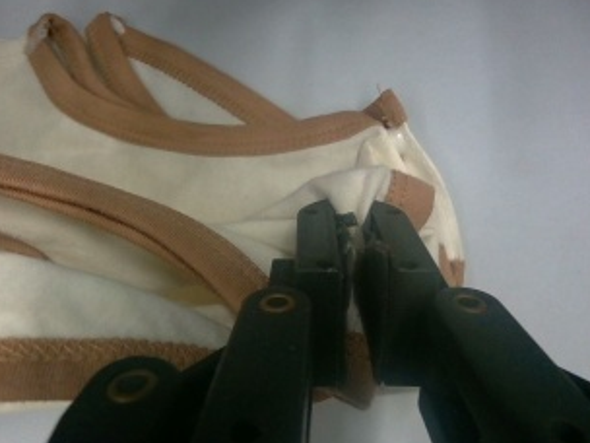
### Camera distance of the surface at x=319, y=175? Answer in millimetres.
It's 132 millimetres away.

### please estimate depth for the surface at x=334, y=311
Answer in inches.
About 3.1 inches.

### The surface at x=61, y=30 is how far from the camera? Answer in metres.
Estimated at 0.171 metres.

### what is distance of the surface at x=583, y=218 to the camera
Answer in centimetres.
It's about 12.7 centimetres away.

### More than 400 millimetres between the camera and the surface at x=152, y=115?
No.

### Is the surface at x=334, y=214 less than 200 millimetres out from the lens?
Yes.

